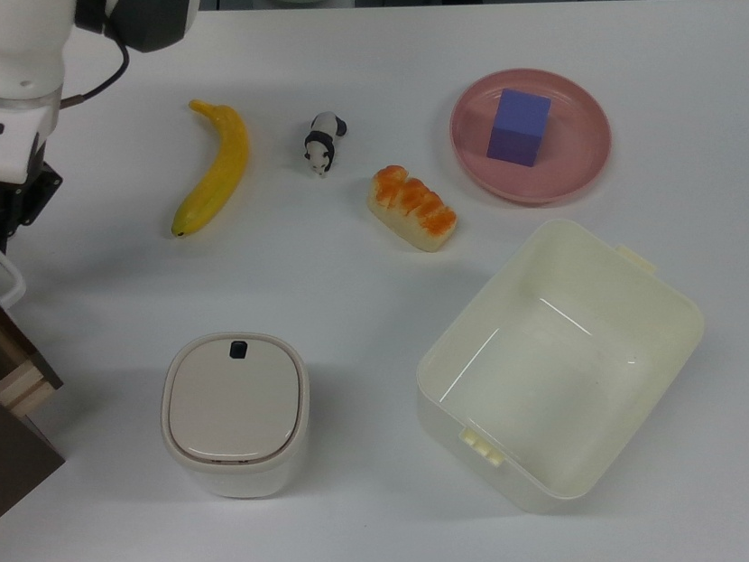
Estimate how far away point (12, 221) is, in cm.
74.3
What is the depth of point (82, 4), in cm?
62.2
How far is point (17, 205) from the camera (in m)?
0.723
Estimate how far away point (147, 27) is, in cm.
63.6
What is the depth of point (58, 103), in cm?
63.2
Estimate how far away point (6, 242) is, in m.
0.761
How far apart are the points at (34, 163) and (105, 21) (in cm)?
13.0
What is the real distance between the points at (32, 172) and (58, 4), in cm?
16.8
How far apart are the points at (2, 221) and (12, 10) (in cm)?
26.4
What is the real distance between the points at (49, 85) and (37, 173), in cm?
10.5
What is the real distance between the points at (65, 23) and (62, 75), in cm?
5.9
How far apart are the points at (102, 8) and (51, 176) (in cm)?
18.4
